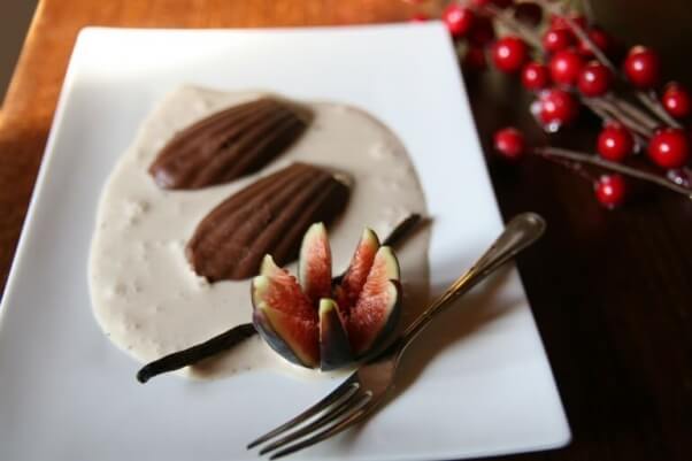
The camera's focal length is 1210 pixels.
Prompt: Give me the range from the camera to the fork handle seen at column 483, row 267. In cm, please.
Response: 45.4 cm.

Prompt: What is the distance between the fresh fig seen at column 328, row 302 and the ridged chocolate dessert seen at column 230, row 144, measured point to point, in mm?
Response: 114 mm.

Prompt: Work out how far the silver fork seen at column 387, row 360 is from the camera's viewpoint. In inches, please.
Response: 16.8 in.

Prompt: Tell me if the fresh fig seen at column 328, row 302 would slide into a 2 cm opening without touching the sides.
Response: No.

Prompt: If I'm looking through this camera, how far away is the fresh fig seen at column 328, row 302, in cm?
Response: 41.1 cm.

